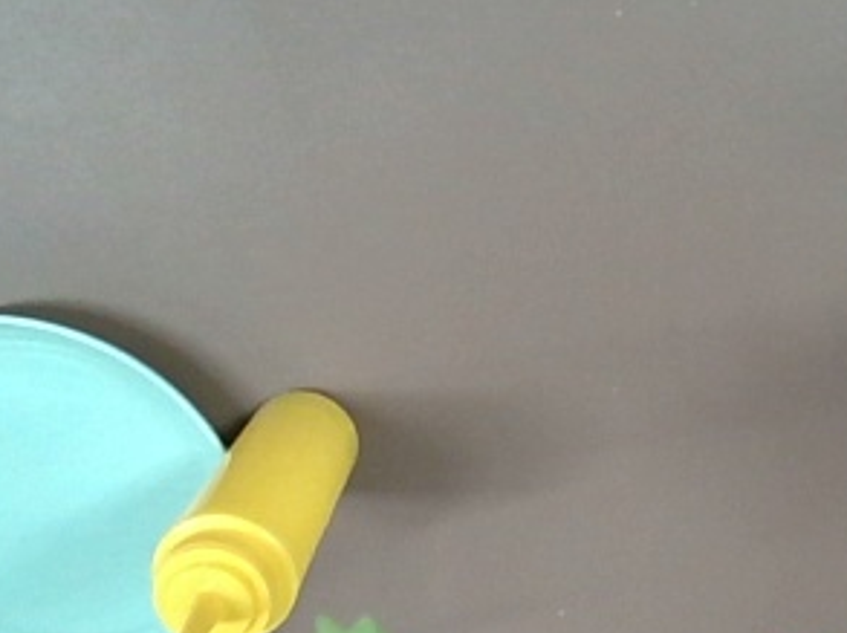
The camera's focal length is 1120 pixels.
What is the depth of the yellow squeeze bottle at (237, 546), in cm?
36.2
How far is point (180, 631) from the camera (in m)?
0.354
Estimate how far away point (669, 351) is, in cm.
47.7
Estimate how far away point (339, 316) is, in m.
0.470
